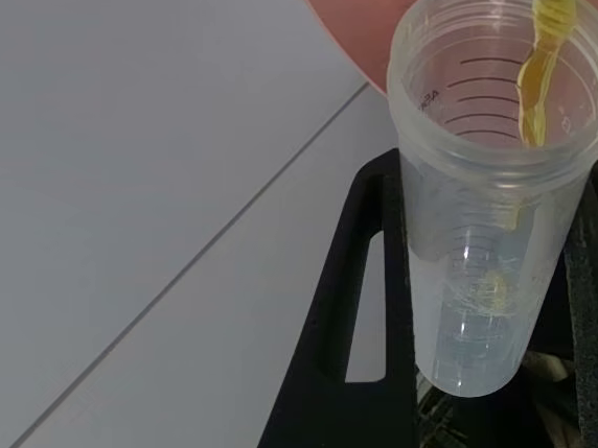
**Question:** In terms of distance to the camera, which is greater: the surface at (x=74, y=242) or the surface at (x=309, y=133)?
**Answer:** the surface at (x=309, y=133)

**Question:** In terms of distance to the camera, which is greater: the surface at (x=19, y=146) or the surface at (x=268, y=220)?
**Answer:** the surface at (x=268, y=220)

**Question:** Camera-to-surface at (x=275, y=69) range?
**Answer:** around 0.380 meters

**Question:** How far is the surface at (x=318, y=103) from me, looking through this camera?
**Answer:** around 0.421 meters

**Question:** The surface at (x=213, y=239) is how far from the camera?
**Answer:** around 0.408 meters

